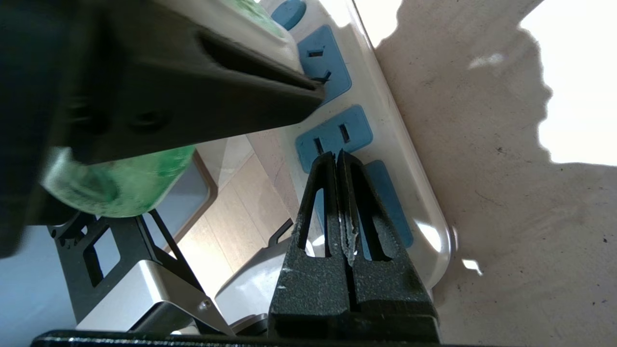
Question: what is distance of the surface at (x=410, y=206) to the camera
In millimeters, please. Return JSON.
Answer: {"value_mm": 115}

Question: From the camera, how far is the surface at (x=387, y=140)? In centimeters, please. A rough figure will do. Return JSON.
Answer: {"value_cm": 12}

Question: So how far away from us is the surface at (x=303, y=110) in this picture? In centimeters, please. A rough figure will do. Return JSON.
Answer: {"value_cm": 11}

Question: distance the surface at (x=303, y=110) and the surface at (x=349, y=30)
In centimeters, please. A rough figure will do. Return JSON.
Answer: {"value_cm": 5}

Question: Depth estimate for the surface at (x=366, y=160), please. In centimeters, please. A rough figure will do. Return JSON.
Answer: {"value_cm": 12}

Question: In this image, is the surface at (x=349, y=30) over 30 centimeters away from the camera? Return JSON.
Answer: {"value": false}

